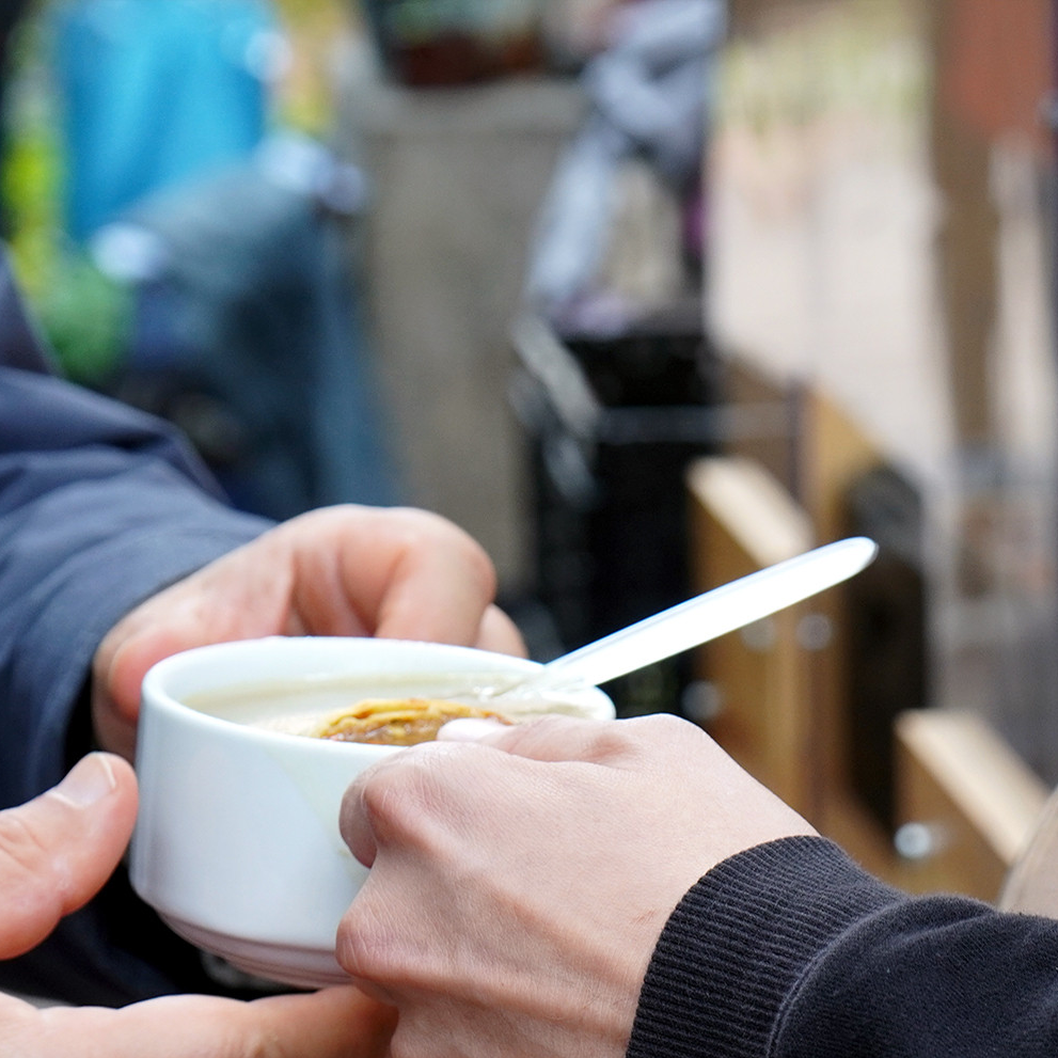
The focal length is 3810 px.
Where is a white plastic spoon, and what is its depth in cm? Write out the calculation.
Location: (708, 615)
Edges: (533, 684), (877, 547)
Apparent size = √((877 - 533)² + (684 - 547)²) = 370 px
Real size ≈ 8.6 cm
Distance from the camera = focal length · real size / apparent size = 3810 · 8.6 / 370 = 88.6 cm
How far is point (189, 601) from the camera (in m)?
1.048
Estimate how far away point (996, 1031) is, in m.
0.773
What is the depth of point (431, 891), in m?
0.841
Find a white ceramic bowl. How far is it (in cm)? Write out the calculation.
Location: (271, 793)
Edges: (182, 931), (372, 636)
Apparent size = √((372 - 182)² + (931 - 636)²) = 351 px
Real size ≈ 8.1 cm
Distance from the camera = focal length · real size / apparent size = 3810 · 8.1 / 351 = 87.9 cm
